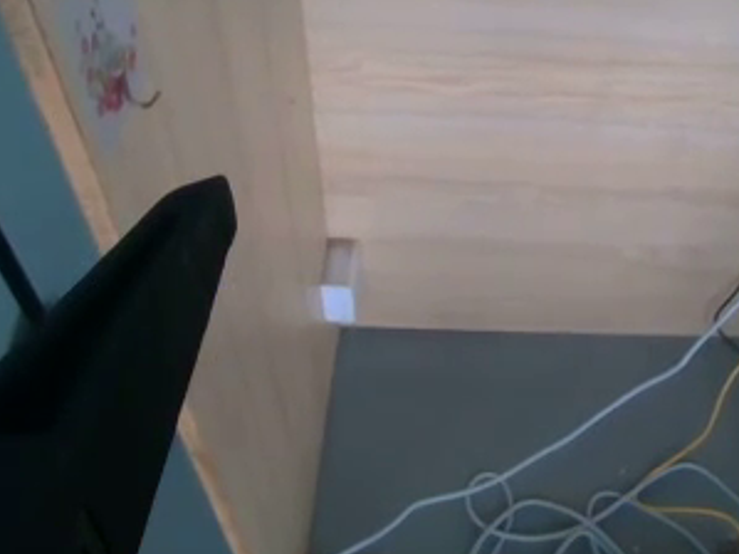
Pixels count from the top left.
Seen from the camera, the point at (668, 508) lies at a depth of 42.9 in.
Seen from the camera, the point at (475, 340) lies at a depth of 49.4 in.
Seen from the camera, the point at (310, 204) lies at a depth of 38.3 in.
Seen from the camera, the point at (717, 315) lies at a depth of 46.9 in.
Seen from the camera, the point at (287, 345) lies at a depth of 34.3 in.
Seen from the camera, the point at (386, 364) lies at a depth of 48.7 in.
